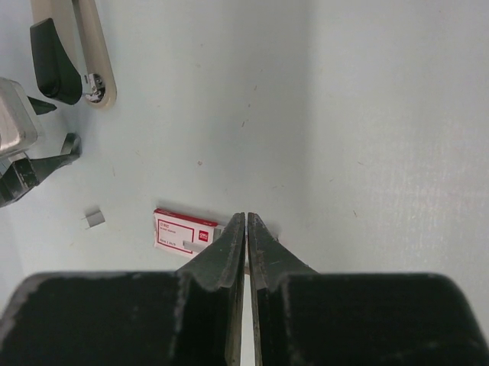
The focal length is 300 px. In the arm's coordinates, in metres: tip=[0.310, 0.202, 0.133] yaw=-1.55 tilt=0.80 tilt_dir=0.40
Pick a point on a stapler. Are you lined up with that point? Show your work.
Stapler: at (70, 55)
Where the gripper would land, going straight down: (295, 185)
Gap right in the picture ≈ -0.187 m
Gap up in the picture ≈ 0.112 m
Picture right, in the arm's axes = (cos(yaw), sin(yaw)) = (cos(-1.55), sin(-1.55)) = (0.021, -1.000)
Picture up, in the arm's axes = (-sin(yaw), cos(yaw)) = (1.000, 0.021)
Move = gap right × picture right + gap up × picture up = -0.187 × (0.021, -1.000) + 0.112 × (1.000, 0.021) = (0.108, 0.189) m
Goal = tip + move = (0.310, 0.202) + (0.108, 0.189) = (0.418, 0.391) m
Length of the move = √(0.108² + 0.189²) = 0.218 m
Lined up (within 0.02 m)? 0.218 ≥ 0.02, so no
